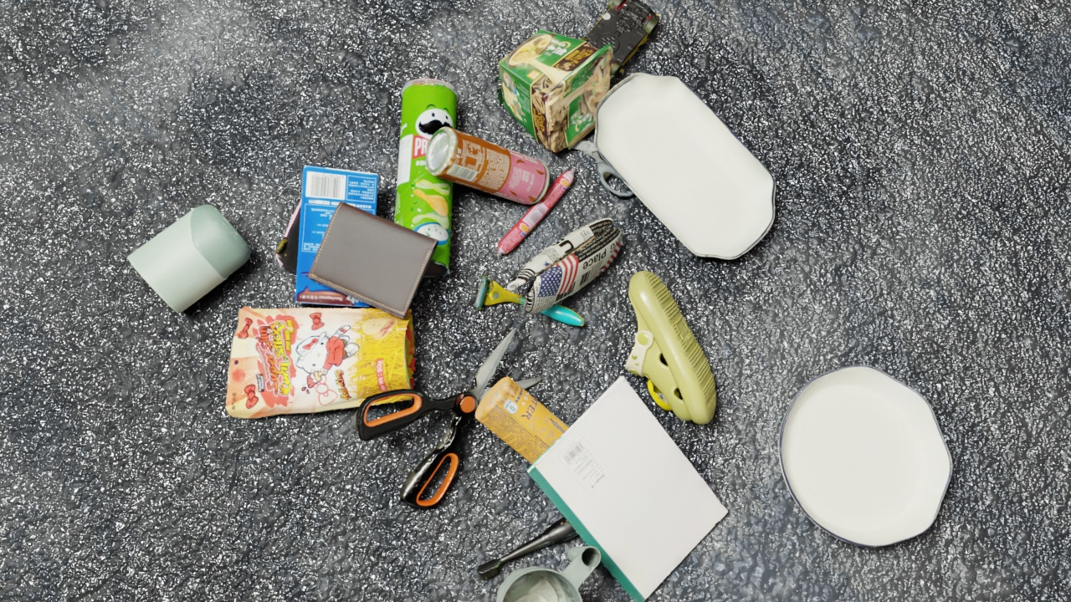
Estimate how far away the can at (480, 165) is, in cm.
90.7
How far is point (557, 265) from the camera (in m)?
0.863
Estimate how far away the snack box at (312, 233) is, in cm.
88.9
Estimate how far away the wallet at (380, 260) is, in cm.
85.6
